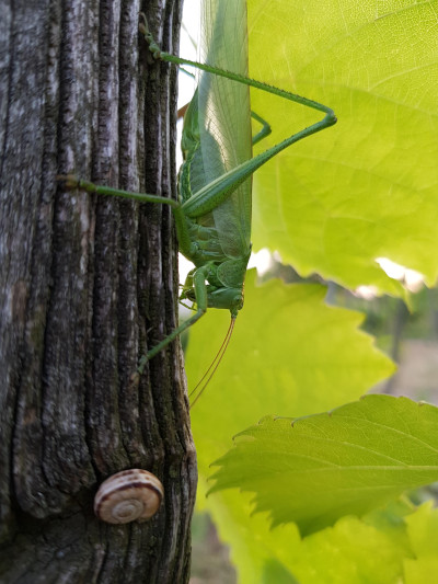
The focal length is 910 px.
For this image, is the camera closer to the snail shell near <128, 496> or not, when compared with the green grape leaf near <278, 361>?
A: Yes
B: No
=> A
What's the range from the camera to pixel <29, 81>?
A: 30 cm
B: 14 cm
C: 141 cm
D: 65 cm
=> B
i need the depth for pixel <133, 152>
A: 48 cm
B: 15 cm
C: 32 cm
D: 22 cm
=> B
Okay, how far behind pixel <90, 141> does pixel <368, 197> sit?
A: 2 cm
B: 4 cm
C: 6 cm
=> C
How long would a straight line from the snail shell near <128, 496> to the green grape leaf near <278, 361> be?
A: 4 cm
B: 7 cm
=> B
